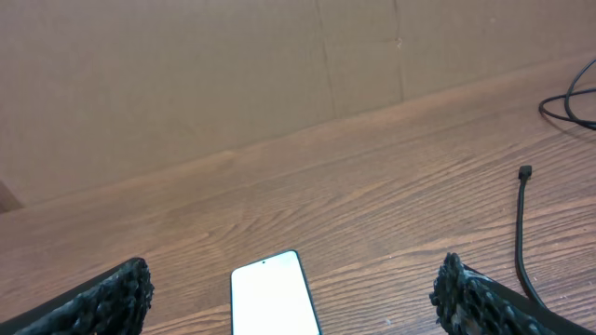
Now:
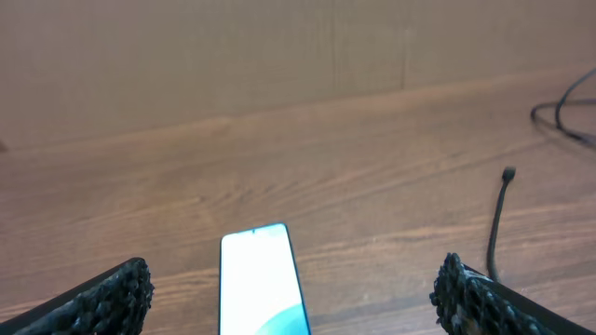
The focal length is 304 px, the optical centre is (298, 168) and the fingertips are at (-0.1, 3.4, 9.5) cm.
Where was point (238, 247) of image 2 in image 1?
[249, 279]
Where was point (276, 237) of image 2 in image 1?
[287, 265]
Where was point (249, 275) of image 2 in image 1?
[261, 308]
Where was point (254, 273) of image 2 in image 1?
[267, 305]
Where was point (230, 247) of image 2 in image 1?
[240, 281]
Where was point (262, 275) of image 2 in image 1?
[275, 307]
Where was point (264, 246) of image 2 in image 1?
[274, 275]
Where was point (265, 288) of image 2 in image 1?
[279, 320]
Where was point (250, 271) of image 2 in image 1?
[263, 303]
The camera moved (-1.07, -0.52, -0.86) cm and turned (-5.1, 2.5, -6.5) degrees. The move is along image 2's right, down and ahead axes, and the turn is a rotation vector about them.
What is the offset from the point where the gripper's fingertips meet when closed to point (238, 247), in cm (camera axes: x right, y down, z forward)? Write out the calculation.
Match in image 1: (249, 279)
Lens distortion: small
With the camera's turn undone = (249, 279) rotated by (5.1, -2.5, 6.5) degrees = (226, 243)
Shift in x = 226 - 238 = -12 px
Pixels from centre = 226 - 298 = -72 px
Depth = (focal length * move right - pixels from centre * move ahead) / shift = (304 * (-1.07) - (-72) * (-0.86)) / (-12) = (-325.28 - 61.92) / (-12) = -387.2 / (-12) = 32.3 cm
Right of the camera = (x - centre x) * depth / focal length = (238 - 298) * 32.3 / 304 = -6.4 cm
Down from the camera = (y - centre y) * depth / focal length = (247 - 168) * 32.3 / 304 = 8.4 cm
Offset = (right, down, depth) - fingertips = (-6.4, 8.4, 32.3) - (-0.1, 3.4, 9.5) = (-6.3, 5.0, 22.8) cm
If I closed now, would that point be between the fingertips? no
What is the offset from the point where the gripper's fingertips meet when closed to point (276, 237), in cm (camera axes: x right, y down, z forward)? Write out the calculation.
Match in image 1: (287, 265)
Lens distortion: small
With the camera's turn undone = (287, 265) rotated by (5.1, -2.5, 6.5) degrees = (265, 234)
Shift in x = 265 - 276 = -11 px
Pixels from centre = 265 - 298 = -33 px
Depth = (focal length * move right - pixels from centre * move ahead) / shift = (304 * (-1.07) - (-33) * (-0.86)) / (-11) = (-325.28 - 28.38) / (-11) = -353.66 / (-11) = 32.2 cm
Right of the camera = (x - centre x) * depth / focal length = (276 - 298) * 32.2 / 304 = -2.3 cm
Down from the camera = (y - centre y) * depth / focal length = (237 - 168) * 32.2 / 304 = 7.3 cm
Offset = (right, down, depth) - fingertips = (-2.3, 7.3, 32.2) - (-0.1, 3.4, 9.5) = (-2.2, 3.9, 22.7) cm
If I closed now, would that point be between the fingertips? no
